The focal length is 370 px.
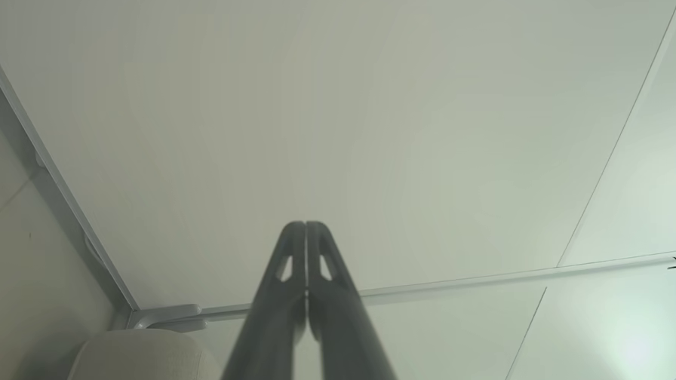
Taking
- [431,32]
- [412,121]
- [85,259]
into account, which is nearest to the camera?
[431,32]

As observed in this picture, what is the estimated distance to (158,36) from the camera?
52.9 centimetres

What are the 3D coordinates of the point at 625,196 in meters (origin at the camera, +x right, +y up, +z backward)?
(0.608, -0.013, -0.819)

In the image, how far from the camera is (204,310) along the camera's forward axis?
96.1 cm

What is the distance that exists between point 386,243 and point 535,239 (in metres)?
0.345

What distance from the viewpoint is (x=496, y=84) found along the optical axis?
63.7 centimetres

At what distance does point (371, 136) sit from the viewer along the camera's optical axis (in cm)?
68.3

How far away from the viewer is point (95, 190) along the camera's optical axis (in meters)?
0.693

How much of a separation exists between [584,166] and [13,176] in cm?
108.0

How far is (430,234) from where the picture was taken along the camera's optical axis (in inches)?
33.42

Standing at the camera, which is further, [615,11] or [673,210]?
[673,210]

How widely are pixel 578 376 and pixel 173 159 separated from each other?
1440 millimetres

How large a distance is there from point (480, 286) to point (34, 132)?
100.7 cm

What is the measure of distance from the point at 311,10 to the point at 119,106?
0.356m

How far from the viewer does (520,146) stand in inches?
28.40

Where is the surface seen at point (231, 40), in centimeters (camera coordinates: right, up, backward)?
(-16.1, 22.8, -54.7)

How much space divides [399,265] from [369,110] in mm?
416

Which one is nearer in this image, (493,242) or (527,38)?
(527,38)

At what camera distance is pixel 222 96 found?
0.602 meters

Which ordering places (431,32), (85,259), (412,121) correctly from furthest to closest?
(85,259) → (412,121) → (431,32)

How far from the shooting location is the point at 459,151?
71.8 centimetres

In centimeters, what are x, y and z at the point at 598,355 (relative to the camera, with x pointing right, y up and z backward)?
(81.5, -51.9, -120.9)

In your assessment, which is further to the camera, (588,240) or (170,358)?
(588,240)
